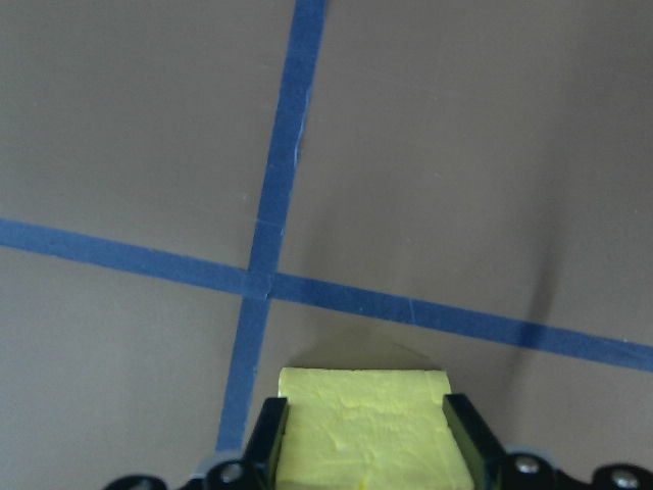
[request] Where along the depth axis is the spot at 524,401, counting from the camera?
(1) 84.5 centimetres
(2) 17.8 centimetres
(3) 38.8 centimetres
[reply] 2
[request] From the camera, how far is the yellow block seen at 362,423?
(1) 14.3 centimetres
(2) 33.4 centimetres
(3) 51.0 centimetres
(4) 21.9 centimetres
[reply] 1
[request] Taking depth into account, what's the distance between the yellow block seen at 362,423 and the spot at 314,87?
(1) 10.7 centimetres
(2) 18.8 centimetres
[reply] 1
[request] what is distance of the spot at 17,400 to the camera
(1) 18.0 centimetres
(2) 6.0 centimetres
(3) 10.4 centimetres
[reply] 1
